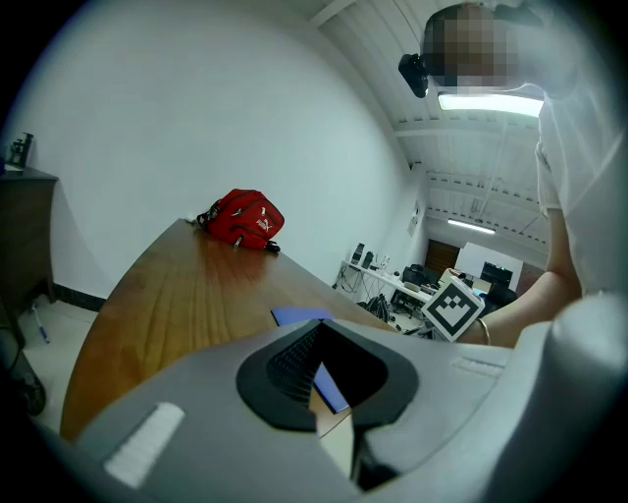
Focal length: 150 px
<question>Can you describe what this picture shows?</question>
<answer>A wide-angle gripper camera view shows a wooden table with a red bag and a flat blue item on it, a person in white standing to the right with their face pixelated, and a cluttered office area in the background.</answer>
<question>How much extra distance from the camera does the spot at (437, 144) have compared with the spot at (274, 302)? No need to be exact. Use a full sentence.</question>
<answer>The depth offset of the spot at (437, 144) relative to the spot at (274, 302) is 132 centimeters.</answer>
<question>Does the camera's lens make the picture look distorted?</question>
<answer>Yes, strong fisheye distortion with dark corners.</answer>
